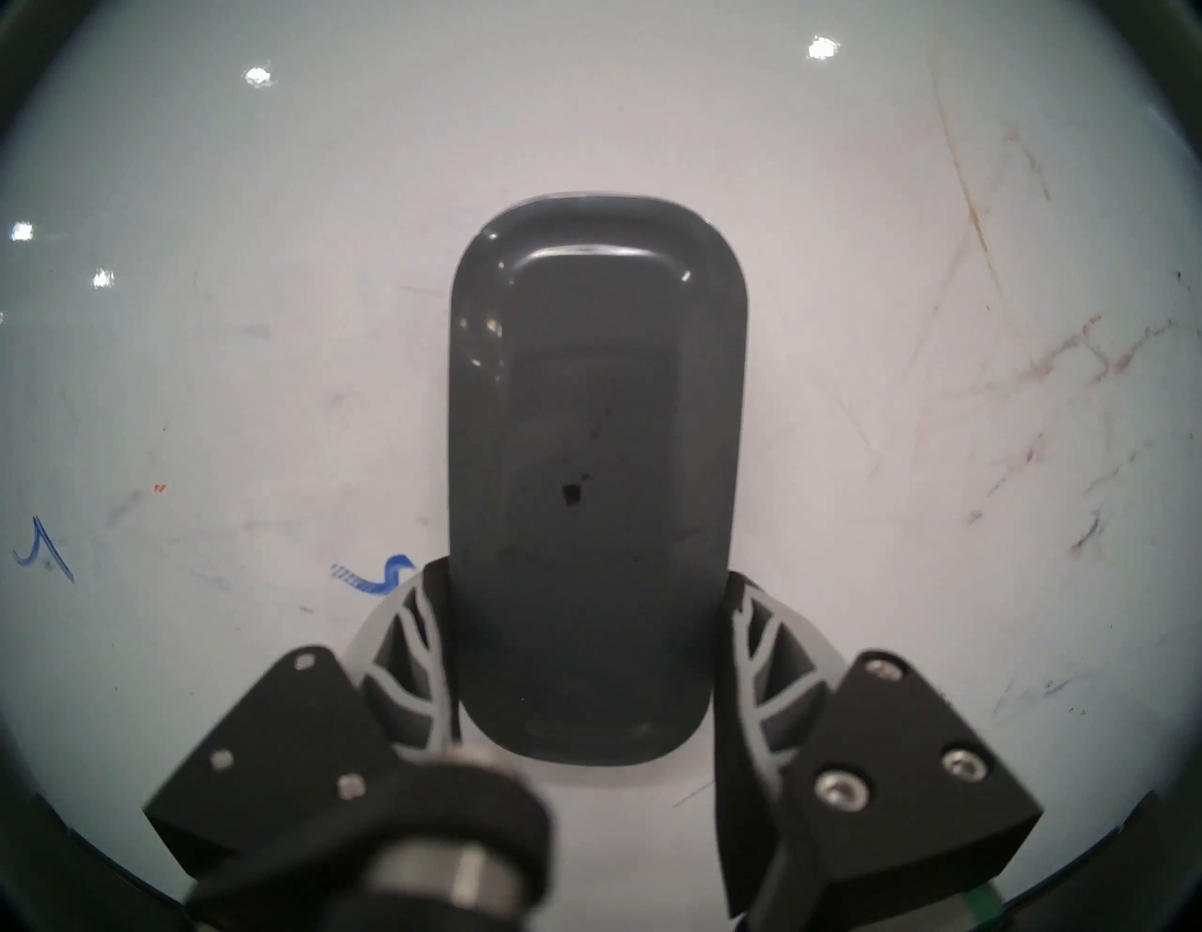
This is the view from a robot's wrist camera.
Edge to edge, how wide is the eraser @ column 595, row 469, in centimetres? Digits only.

6.2

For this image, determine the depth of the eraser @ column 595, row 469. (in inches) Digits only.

3.7

